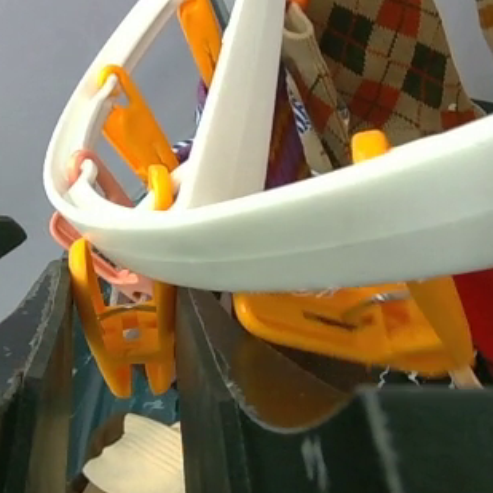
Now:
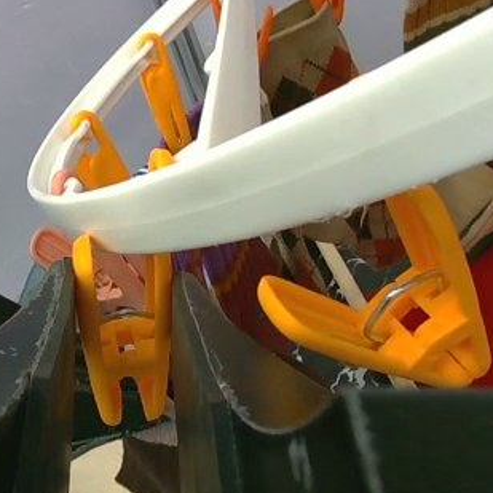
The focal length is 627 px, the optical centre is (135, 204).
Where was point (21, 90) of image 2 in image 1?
[41, 70]
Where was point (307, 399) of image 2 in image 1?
on the gripper
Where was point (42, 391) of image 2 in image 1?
on the gripper
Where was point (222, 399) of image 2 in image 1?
on the gripper
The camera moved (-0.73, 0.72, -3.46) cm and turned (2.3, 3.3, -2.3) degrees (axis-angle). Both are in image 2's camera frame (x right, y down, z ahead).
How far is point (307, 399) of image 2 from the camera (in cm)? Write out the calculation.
In image 1: it moves with the camera, so can't triangulate
Depth ≈ 7.3 cm
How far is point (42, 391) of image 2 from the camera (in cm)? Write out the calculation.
In image 1: it moves with the camera, so can't triangulate
Depth ≈ 8.3 cm
